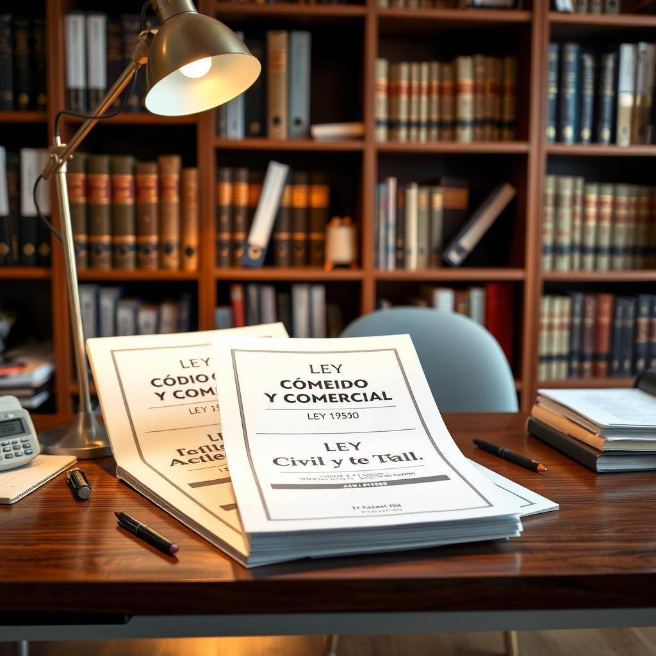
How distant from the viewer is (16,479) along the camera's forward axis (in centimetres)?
78

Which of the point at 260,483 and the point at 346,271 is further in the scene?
the point at 346,271

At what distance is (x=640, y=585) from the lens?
22.1 inches

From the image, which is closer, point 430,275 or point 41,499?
point 41,499

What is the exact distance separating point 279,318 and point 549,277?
0.89 meters

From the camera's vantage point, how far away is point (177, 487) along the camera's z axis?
0.72 metres

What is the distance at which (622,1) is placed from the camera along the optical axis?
7.97ft

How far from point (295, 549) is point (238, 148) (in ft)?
5.73

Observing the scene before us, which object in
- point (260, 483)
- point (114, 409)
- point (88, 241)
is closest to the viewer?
point (260, 483)

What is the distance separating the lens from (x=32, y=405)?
1961 mm

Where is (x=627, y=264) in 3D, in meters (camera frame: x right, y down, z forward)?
(1.02, -0.21, 2.33)

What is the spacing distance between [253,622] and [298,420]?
0.25 m

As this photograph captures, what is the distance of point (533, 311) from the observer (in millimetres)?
2238

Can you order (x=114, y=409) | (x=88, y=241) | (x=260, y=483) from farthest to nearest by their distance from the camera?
1. (x=88, y=241)
2. (x=114, y=409)
3. (x=260, y=483)

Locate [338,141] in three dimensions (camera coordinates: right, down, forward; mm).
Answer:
(33, -585, 2152)

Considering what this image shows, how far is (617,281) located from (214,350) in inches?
82.7

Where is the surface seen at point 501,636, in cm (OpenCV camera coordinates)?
(39, 69, 154)

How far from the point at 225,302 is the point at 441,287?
29.8 inches

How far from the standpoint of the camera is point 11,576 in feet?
1.82

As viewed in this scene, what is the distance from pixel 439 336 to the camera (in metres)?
1.51

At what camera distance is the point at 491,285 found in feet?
7.50

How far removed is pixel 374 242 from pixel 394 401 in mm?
1419

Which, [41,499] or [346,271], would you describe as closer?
[41,499]
